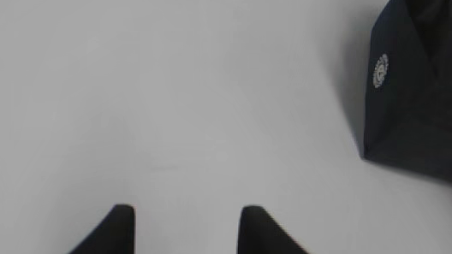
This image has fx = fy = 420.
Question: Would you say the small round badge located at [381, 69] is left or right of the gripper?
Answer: Right.

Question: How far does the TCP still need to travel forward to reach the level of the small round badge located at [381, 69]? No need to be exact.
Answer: 12 inches.

